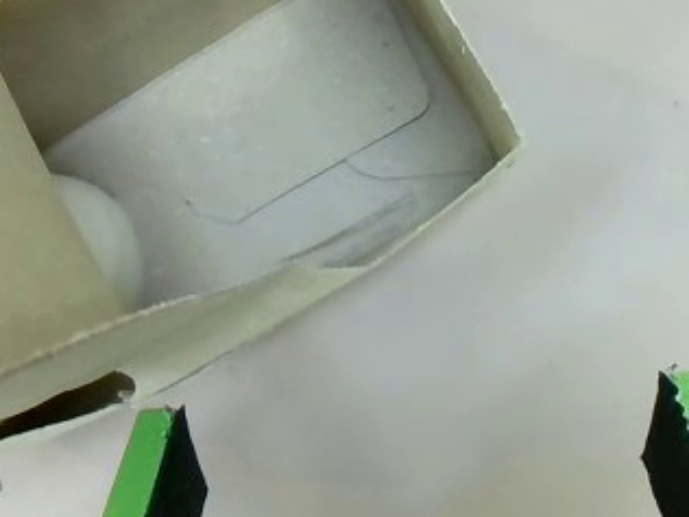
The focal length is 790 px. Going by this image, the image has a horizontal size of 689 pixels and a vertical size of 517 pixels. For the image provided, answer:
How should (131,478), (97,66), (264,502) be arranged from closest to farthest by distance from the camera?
(131,478) → (97,66) → (264,502)

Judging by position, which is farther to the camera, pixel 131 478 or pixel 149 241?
pixel 149 241

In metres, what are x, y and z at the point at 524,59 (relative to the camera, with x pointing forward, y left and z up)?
(0.233, -0.055, 0.061)

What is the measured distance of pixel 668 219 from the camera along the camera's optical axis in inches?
8.86

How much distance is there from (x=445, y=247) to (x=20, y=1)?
139 mm

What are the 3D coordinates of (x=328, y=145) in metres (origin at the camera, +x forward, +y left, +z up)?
(0.244, 0.005, 0.035)

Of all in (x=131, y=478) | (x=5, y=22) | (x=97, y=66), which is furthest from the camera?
(x=97, y=66)

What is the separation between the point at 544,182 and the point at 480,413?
0.073 metres

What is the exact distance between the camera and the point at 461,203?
0.235 metres

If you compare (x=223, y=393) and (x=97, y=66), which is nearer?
(x=97, y=66)

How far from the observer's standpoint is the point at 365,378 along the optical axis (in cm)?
24.2

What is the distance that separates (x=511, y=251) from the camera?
9.20 inches

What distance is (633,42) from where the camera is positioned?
0.227 m

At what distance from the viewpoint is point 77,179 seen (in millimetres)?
256

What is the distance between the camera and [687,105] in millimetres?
224

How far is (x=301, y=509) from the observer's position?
0.245m

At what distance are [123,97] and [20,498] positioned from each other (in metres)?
0.148

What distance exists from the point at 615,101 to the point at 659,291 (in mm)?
59

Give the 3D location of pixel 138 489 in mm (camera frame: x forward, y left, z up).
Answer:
(113, 31, -35)

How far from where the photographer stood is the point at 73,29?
0.197m

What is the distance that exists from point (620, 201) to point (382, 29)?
0.091m

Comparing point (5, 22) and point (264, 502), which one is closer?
point (5, 22)

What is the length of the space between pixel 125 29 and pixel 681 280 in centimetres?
17.9
